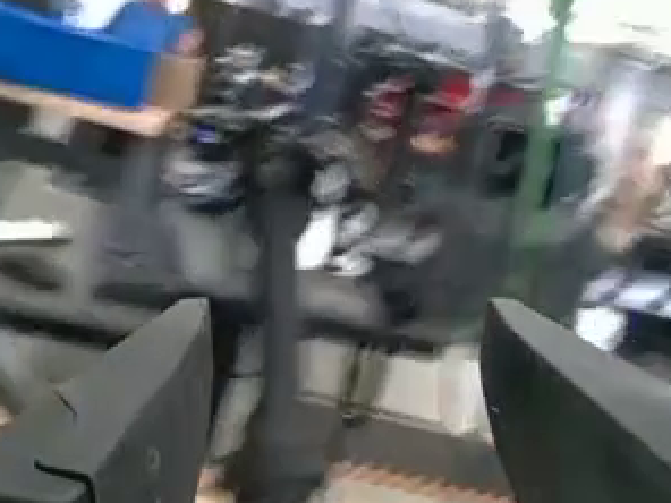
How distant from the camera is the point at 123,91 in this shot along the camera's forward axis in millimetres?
2134

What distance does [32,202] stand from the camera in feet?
4.102

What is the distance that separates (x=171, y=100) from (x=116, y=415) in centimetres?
246.7

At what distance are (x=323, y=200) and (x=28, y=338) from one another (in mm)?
479

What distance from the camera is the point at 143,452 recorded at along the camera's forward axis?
0.077 m

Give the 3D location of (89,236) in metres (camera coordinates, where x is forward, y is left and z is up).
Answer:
(1.170, 0.404, 0.024)

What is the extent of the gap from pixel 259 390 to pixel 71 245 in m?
0.574

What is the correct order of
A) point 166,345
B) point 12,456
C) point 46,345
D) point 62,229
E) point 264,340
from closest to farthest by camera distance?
point 12,456, point 166,345, point 264,340, point 46,345, point 62,229

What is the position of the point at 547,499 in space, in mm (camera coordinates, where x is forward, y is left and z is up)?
(92, -25, -30)

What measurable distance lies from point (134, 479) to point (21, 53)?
223.5 centimetres

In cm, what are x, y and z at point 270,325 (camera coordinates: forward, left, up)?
(68.1, 6.2, -6.7)

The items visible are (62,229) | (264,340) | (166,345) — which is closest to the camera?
(166,345)

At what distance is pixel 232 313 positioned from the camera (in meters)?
0.978

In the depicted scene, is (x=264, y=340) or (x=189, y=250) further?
(x=189, y=250)

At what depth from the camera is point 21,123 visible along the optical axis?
7.989ft

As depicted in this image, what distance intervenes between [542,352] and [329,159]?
59.4cm

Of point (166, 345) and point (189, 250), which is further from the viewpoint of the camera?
point (189, 250)

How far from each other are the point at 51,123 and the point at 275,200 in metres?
1.964

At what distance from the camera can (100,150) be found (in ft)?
7.762

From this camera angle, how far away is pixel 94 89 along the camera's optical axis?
6.935 ft

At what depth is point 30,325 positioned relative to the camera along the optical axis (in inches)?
36.41

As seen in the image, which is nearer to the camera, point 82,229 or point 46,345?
point 46,345

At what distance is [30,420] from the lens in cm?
6.7
